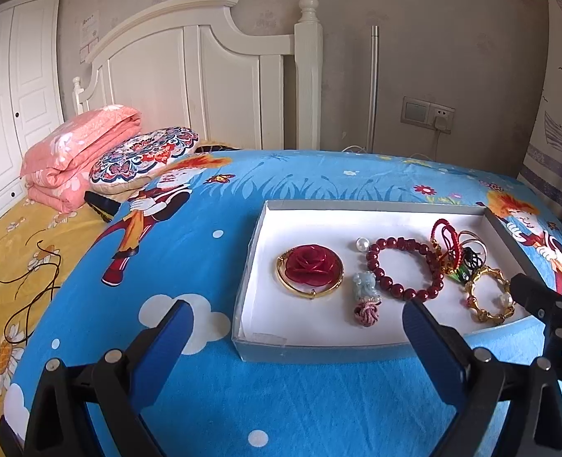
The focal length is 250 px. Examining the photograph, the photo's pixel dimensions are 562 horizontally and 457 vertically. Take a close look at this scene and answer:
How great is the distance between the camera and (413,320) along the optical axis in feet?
0.304

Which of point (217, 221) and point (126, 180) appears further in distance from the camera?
point (126, 180)

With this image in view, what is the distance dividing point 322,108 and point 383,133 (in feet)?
0.711

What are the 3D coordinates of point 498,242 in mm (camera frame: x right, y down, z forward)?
(266, 17, 228)

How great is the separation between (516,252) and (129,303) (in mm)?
417

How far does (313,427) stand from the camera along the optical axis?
0.405 feet

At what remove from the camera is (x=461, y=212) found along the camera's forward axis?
263mm

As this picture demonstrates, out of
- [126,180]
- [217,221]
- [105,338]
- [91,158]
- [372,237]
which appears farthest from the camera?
[91,158]

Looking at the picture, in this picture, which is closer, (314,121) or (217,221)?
(217,221)

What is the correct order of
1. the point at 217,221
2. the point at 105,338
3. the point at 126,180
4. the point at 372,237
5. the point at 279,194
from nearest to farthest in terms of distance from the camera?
1. the point at 105,338
2. the point at 372,237
3. the point at 217,221
4. the point at 279,194
5. the point at 126,180

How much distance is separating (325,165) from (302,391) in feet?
1.195

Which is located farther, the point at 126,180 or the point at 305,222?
the point at 126,180

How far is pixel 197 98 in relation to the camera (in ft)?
2.804

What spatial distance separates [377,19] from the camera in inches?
21.15

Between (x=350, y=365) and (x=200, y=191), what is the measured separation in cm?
31.2

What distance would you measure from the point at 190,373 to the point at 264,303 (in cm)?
8.5

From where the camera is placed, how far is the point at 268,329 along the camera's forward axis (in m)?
0.185

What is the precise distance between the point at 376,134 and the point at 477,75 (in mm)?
417

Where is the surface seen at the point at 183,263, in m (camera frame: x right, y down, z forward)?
(-0.103, 0.036, 0.251)

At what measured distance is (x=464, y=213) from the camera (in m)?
0.264

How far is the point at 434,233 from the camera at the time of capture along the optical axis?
0.816ft

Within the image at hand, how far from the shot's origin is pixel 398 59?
0.591 meters

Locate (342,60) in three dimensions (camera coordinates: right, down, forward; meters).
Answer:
(0.184, -0.527, 0.658)
